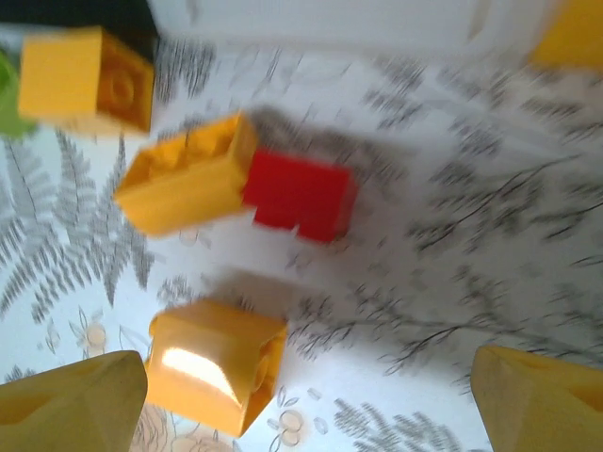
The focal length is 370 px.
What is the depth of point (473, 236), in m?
0.13
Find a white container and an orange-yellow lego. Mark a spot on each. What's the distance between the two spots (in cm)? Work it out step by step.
White container: pixel (455, 30), depth ~ 10.3 cm
Orange-yellow lego: pixel (183, 183), depth ~ 12.2 cm
Offset in the image plane ~ 9.2 cm
Depth offset = 12.2 - 10.3 = 1.9 cm
Distance = sqrt(offset in the image plane**2 + depth offset**2) = sqrt(9.2**2 + 1.9**2) = 9.4 cm
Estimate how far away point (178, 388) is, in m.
0.12
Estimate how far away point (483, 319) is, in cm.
12.9
